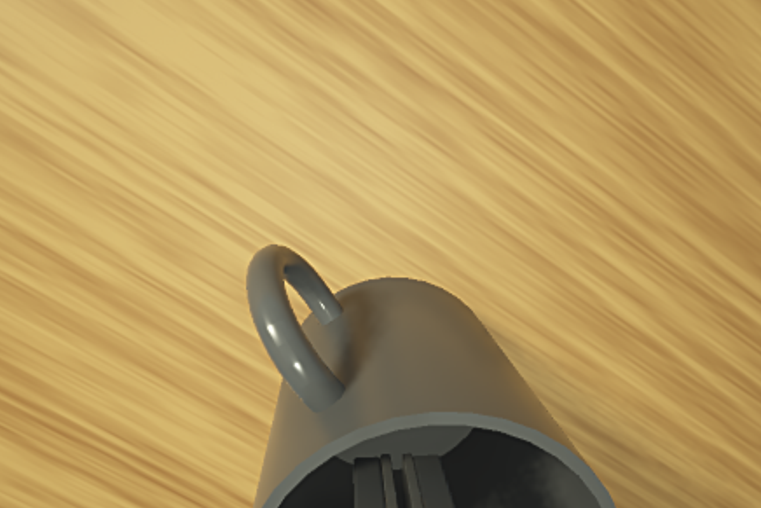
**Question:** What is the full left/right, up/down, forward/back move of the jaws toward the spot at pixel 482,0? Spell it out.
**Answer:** Right by four centimetres, up by thirteen centimetres, forward by nine centimetres

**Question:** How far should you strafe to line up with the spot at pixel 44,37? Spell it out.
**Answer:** Left by twelve centimetres

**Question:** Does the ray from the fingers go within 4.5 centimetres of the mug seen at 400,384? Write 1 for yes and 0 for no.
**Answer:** 1

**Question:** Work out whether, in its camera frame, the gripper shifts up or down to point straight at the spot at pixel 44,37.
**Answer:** Up

